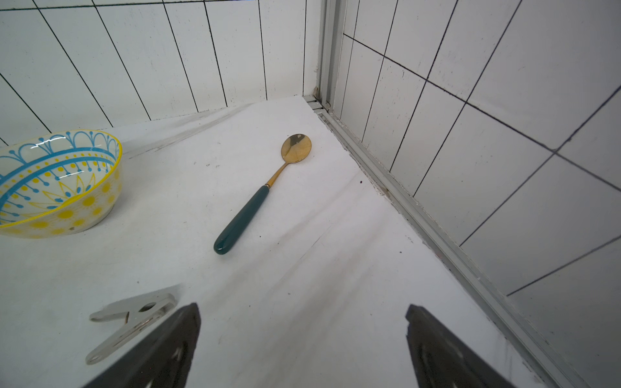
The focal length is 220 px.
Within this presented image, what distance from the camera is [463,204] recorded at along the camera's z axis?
0.250 metres

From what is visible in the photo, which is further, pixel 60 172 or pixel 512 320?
pixel 60 172

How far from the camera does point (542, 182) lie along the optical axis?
18.4 centimetres

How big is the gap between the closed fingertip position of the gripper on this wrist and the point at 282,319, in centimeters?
8.9

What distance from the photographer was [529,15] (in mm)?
168

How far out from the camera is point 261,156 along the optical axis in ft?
1.004

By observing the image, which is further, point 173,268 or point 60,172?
point 60,172

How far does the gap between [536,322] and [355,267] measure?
17.9 centimetres

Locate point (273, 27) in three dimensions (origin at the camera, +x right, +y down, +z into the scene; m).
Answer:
(-0.051, -0.264, 0.370)

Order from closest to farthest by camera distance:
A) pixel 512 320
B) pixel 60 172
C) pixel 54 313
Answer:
1. pixel 54 313
2. pixel 512 320
3. pixel 60 172

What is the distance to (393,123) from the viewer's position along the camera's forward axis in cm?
32.2

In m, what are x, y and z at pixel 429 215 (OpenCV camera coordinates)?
(0.166, 0.026, 0.288)

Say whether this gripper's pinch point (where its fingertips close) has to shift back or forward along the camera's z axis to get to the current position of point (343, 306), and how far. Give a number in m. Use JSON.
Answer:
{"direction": "forward", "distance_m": 0.085}

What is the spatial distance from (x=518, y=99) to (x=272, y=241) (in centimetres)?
24.9

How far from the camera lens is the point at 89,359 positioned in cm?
14.9

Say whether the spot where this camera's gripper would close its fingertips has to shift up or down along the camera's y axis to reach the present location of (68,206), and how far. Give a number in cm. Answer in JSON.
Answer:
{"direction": "up", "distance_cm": 4.2}

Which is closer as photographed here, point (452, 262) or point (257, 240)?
point (257, 240)

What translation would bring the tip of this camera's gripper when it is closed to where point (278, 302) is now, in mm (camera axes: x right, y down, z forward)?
(-21, 33, 85)

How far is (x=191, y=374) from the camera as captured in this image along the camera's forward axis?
0.482 feet

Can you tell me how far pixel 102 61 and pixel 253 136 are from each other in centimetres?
23.2

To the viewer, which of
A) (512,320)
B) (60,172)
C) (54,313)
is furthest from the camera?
(60,172)

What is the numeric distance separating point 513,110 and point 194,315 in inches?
10.94

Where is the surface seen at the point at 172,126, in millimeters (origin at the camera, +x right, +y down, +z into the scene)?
(-210, -101, 349)

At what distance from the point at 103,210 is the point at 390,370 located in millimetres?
275

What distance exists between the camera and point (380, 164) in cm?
35.2

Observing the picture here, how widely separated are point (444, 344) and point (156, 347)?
9.3cm

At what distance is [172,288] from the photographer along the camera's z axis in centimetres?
18.3
